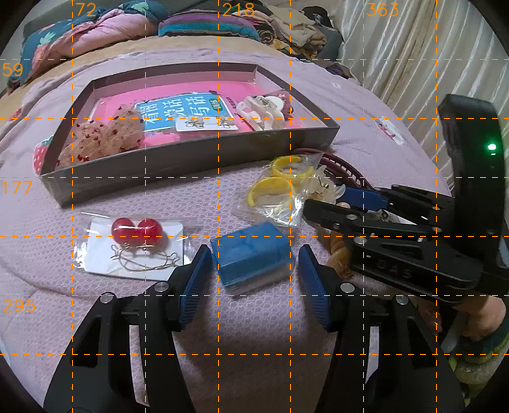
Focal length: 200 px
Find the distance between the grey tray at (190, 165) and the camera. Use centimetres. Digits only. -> 14.9
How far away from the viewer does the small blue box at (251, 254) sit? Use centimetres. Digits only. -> 10.3
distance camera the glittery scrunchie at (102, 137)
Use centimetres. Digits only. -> 12.1
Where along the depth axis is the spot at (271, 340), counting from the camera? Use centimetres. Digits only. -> 9.7
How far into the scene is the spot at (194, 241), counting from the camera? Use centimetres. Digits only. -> 12.4
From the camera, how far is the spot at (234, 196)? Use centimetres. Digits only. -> 15.2
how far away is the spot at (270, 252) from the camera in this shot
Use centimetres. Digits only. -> 10.6
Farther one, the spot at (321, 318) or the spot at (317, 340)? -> spot at (317, 340)
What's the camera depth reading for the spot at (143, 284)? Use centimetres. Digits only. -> 9.7
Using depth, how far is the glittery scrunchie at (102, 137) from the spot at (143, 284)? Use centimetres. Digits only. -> 12.3
